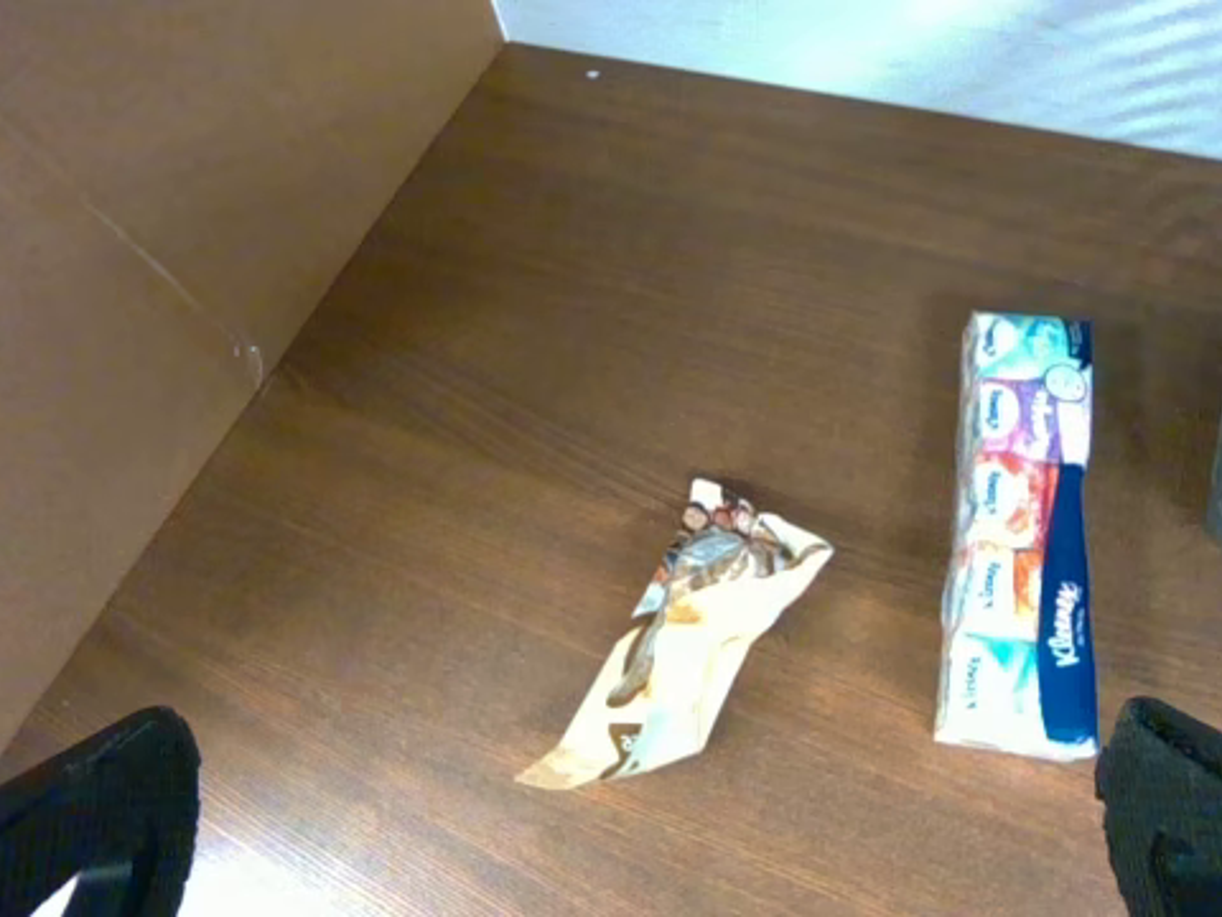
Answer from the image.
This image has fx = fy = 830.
Imagine someone sliding the long tissue pack over to the small beige packet. Right or left, in the image?
left
Compared with 130 millimetres, is the long tissue pack narrower?
Yes
